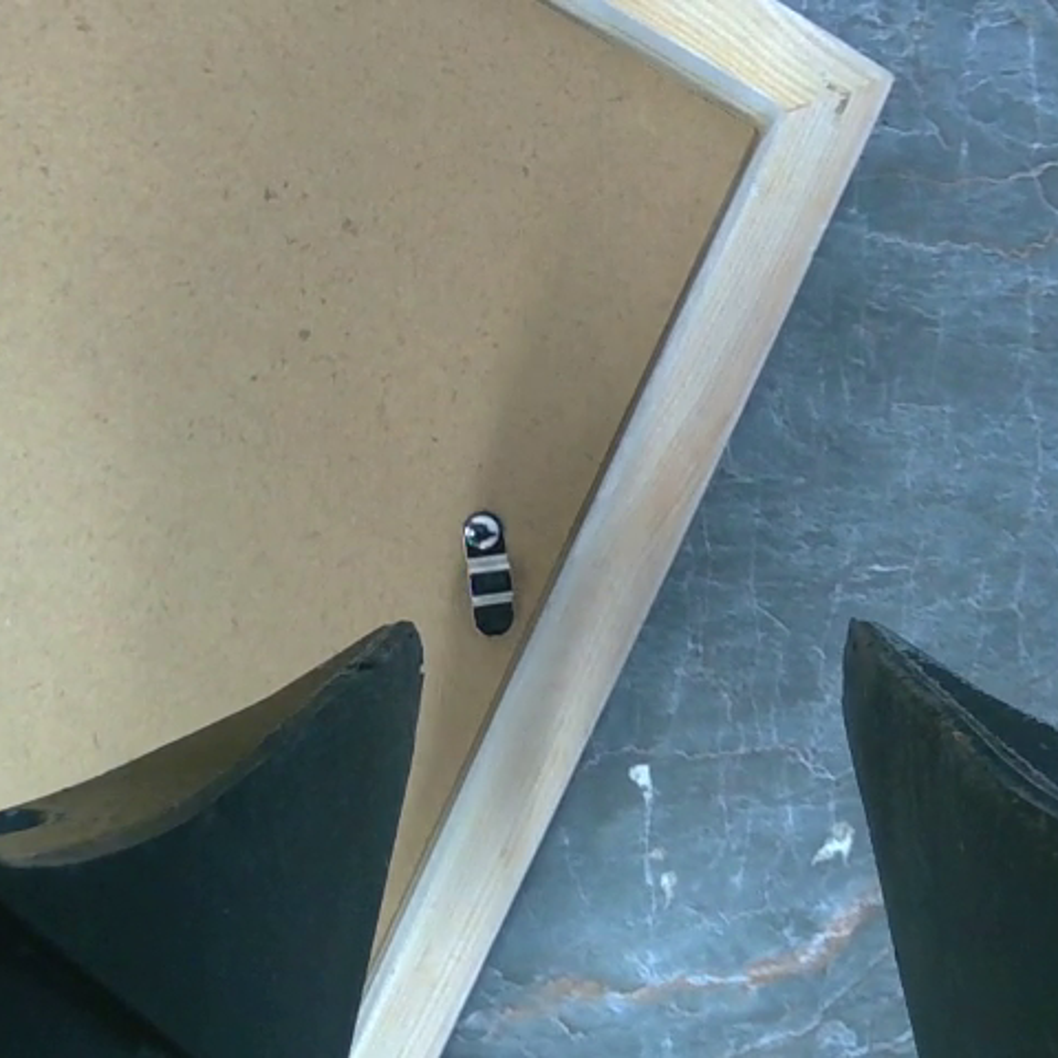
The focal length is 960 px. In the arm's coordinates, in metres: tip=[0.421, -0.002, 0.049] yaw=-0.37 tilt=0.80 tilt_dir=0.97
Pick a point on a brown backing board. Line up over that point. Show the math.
Brown backing board: pixel (197, 281)
Spot straight below the gripper: (587, 600)
Gap right in the picture ≈ -0.069 m
Gap up in the picture ≈ 0.058 m
Picture right, in the arm's axes = (cos(yaw), sin(yaw)) = (cos(-0.37), sin(-0.37)) = (0.932, -0.362)
Picture up, in the arm's axes = (-sin(yaw), cos(yaw)) = (0.362, 0.932)
Move = gap right × picture right + gap up × picture up = -0.069 × (0.932, -0.362) + 0.058 × (0.362, 0.932) = (-0.043, 0.079) m
New position = tip + move = (0.421, -0.002) + (-0.043, 0.079) = (0.378, 0.077) m
Distance to move = √((-0.043)² + 0.079²) = 0.090 m
Lined up before moving (within 0.02 m)? 0.090 ≥ 0.02, so no
